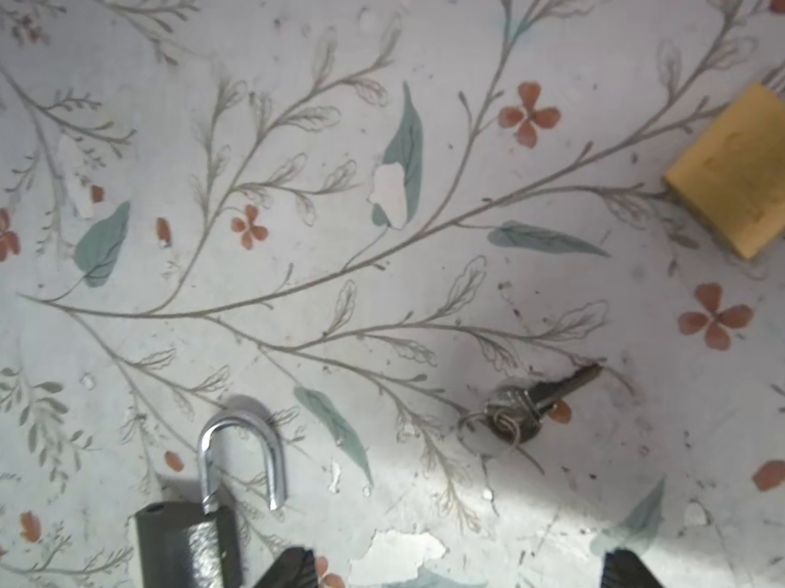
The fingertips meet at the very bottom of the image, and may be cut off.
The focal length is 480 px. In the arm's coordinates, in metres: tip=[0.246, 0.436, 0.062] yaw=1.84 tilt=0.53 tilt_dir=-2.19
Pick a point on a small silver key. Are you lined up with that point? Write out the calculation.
Small silver key: pixel (514, 411)
Spot straight below the gripper: (503, 494)
Offset right in the picture: about 0.003 m
Offset up in the picture: about 0.022 m
Picture right, in the arm's axes = (cos(yaw), sin(yaw)) = (cos(1.84), sin(1.84)) = (-0.266, 0.964)
Picture up, in the arm's axes = (-sin(yaw), cos(yaw)) = (-0.964, -0.266)
Move = offset right * picture right + offset up * picture up = 0.003 * (-0.266, 0.964) + 0.022 * (-0.964, -0.266) = (-0.022, -0.003) m
New position = tip + move = (0.246, 0.436) + (-0.022, -0.003) = (0.224, 0.433) m
Distance to move = sqrt((-0.022)^2 + (-0.003)^2) = 0.022 m
Lined up (within 0.02 m)? 0.022 >= 0.02, so no
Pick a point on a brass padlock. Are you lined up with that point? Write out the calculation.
Brass padlock: pixel (760, 167)
Spot straight below the gripper: (503, 494)
Offset right in the picture: about 0.055 m
Offset up in the picture: about 0.075 m
Picture right, in the arm's axes = (cos(yaw), sin(yaw)) = (cos(1.84), sin(1.84)) = (-0.266, 0.964)
Picture up, in the arm's axes = (-sin(yaw), cos(yaw)) = (-0.964, -0.266)
Move = offset right * picture right + offset up * picture up = 0.055 * (-0.266, 0.964) + 0.075 * (-0.964, -0.266) = (-0.087, 0.033) m
New position = tip + move = (0.246, 0.436) + (-0.087, 0.033) = (0.159, 0.469) m
Distance to move = sqrt((-0.087)^2 + 0.033^2) = 0.093 m
Lined up (within 0.02 m)? 0.093 >= 0.02, so no
